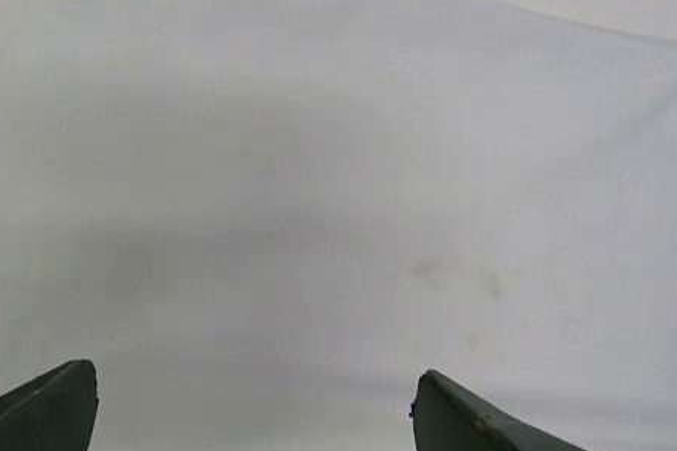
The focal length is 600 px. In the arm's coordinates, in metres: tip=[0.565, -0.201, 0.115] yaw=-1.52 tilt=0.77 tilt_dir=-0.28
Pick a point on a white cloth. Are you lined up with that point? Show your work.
White cloth: at (273, 177)
Going straight down, the gripper lands at: (194, 314)
Error right in the picture ≈ 0.032 m
Error up in the picture ≈ 0.054 m
Picture right, in the arm's axes = (cos(yaw), sin(yaw)) = (cos(-1.52), sin(-1.52)) = (0.051, -0.999)
Picture up, in the arm's axes = (-sin(yaw), cos(yaw)) = (0.999, 0.051)
Move = error right × picture right + error up × picture up = 0.032 × (0.051, -0.999) + 0.054 × (0.999, 0.051) = (0.056, -0.029) m
Target = tip + move = (0.565, -0.201) + (0.056, -0.029) = (0.621, -0.230) m
Length of the move = √(0.056² + (-0.029)²) = 0.063 m
Lined up (within 0.02 m)? 0.063 ≥ 0.02, so no
